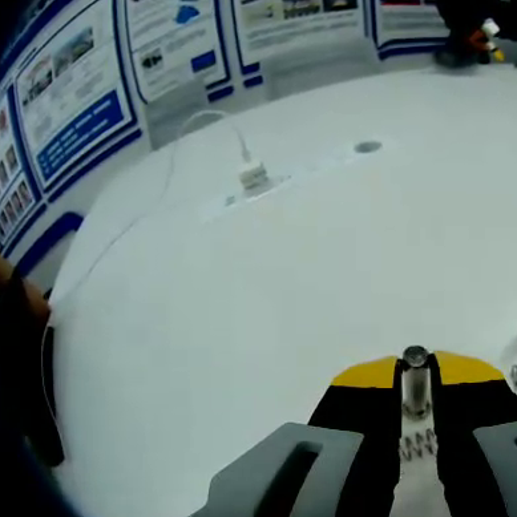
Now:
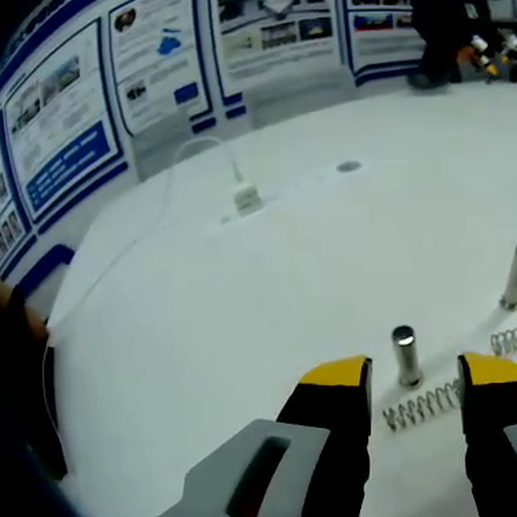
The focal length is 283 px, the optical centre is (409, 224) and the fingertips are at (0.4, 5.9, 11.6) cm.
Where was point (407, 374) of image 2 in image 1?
[414, 403]
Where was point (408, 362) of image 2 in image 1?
[416, 390]
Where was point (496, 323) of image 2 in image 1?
out of view
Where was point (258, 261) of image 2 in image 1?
[261, 251]
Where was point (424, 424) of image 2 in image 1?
[429, 458]
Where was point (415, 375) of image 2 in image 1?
[421, 405]
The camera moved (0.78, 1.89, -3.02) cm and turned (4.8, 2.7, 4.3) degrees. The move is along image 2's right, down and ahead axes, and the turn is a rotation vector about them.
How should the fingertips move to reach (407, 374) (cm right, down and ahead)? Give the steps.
Match in image 1: (414, 403)
Lens distortion: too large to triangulate
Depth ~ 14.5 cm
Right of the camera ~ -0.1 cm
Down from the camera ~ 8.5 cm
From the fingertips = (right, down, depth) - fingertips = (-0.1, 8.5, 14.5) - (0.4, 5.9, 11.6) = (-0.5, 2.6, 2.9) cm
Would closing now pinch that exact spot? no
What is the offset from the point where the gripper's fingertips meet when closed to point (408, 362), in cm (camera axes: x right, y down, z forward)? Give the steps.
Match in image 1: (416, 390)
Lens distortion: too large to triangulate
Depth ~ 13.6 cm
Right of the camera ~ 0.0 cm
Down from the camera ~ 7.2 cm
From the fingertips = (right, down, depth) - fingertips = (0.0, 7.2, 13.6) - (0.4, 5.9, 11.6) = (-0.4, 1.3, 2.0) cm
Would closing now pinch that exact spot? no
